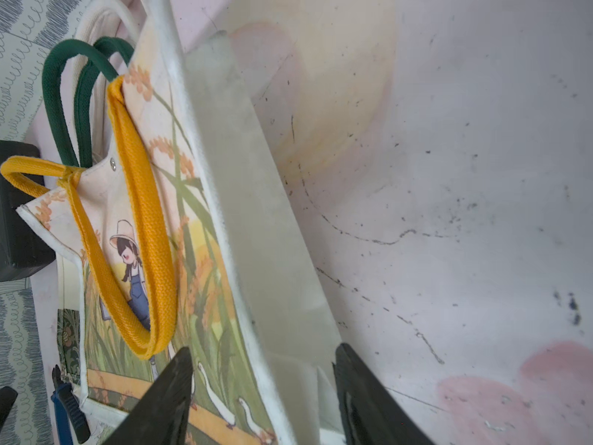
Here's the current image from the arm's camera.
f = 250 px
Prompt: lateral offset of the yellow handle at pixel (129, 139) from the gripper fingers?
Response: left by 3.3in

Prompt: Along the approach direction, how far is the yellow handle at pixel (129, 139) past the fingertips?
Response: 3.8in

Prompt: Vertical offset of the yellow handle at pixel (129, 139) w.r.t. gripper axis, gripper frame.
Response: up by 2.3in

